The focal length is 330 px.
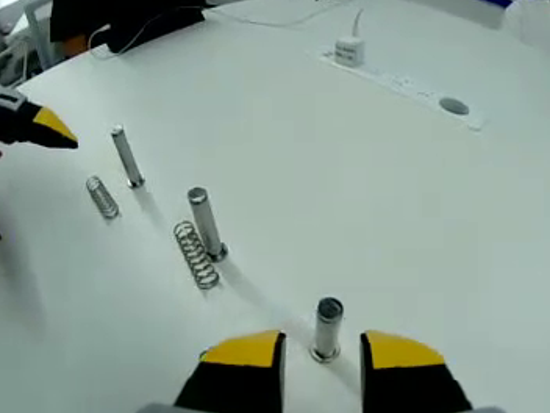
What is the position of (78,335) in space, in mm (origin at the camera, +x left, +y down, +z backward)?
(135, 88, -182)

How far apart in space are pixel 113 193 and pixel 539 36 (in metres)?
1.20

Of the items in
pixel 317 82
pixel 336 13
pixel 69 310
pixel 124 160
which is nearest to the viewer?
pixel 69 310

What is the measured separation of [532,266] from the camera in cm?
19.0

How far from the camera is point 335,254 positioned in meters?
0.22

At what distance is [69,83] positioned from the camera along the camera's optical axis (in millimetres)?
477

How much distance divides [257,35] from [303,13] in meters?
0.19

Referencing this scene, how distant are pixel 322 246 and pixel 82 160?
0.889ft

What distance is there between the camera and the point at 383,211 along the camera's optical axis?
242mm

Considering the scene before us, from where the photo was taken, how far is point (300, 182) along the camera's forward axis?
10.62 inches

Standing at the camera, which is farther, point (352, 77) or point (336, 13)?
point (336, 13)

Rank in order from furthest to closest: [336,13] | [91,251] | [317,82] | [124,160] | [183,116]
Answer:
[336,13] > [317,82] > [183,116] > [124,160] > [91,251]

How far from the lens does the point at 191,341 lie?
0.18 meters

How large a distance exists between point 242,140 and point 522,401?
0.31m

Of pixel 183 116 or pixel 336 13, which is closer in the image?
pixel 183 116

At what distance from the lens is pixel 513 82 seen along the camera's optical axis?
41.1cm

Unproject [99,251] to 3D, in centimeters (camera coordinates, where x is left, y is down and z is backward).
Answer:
(13.9, 3.7, -23.2)

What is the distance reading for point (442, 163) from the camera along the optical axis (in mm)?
276

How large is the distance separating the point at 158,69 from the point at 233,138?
9.91 inches

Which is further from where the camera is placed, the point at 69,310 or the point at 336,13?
the point at 336,13

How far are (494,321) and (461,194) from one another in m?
0.12

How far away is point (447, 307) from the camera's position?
18.2 centimetres

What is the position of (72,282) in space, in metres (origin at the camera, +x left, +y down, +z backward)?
(0.154, 0.059, -0.211)
